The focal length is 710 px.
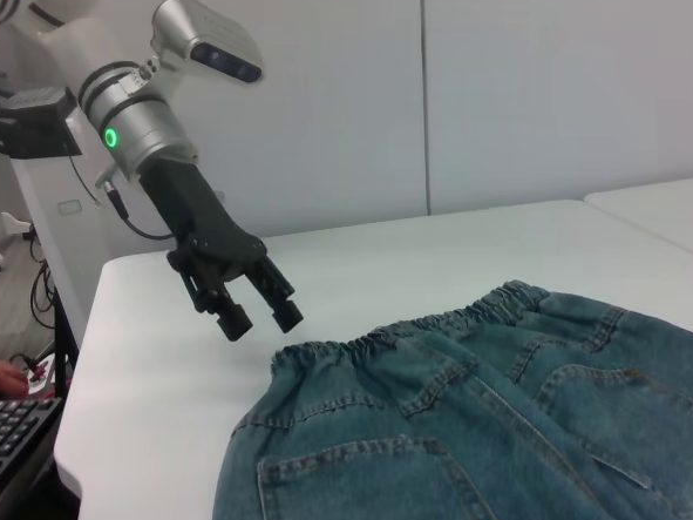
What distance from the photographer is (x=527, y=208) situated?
865mm

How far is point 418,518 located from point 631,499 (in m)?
0.108

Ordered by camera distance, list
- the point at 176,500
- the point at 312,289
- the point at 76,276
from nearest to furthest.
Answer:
the point at 176,500 → the point at 312,289 → the point at 76,276

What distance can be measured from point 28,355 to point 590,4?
1796 mm

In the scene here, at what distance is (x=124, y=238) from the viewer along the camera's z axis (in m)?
0.847

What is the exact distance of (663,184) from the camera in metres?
0.912

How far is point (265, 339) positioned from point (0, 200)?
282.2 cm

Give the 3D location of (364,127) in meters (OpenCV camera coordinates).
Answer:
(0.020, -0.154, 0.825)

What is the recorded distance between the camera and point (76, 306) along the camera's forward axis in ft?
5.064

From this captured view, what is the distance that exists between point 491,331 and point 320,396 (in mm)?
144

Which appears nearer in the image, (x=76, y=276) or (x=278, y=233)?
(x=278, y=233)

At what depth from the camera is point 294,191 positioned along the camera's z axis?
844 mm

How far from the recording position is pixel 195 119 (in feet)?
2.592

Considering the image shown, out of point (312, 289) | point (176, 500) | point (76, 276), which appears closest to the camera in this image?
point (176, 500)

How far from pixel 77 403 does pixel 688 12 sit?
778mm

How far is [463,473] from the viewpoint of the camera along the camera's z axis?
0.384m

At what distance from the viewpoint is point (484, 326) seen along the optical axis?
0.526 metres

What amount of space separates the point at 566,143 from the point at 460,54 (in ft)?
0.598

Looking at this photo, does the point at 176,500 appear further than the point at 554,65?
No

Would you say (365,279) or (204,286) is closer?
(204,286)

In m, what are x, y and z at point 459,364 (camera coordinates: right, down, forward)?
(0.074, 0.068, 0.463)

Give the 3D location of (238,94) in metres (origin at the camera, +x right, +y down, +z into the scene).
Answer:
(-0.118, -0.181, 0.786)

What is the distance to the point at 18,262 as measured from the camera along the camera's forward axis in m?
2.848
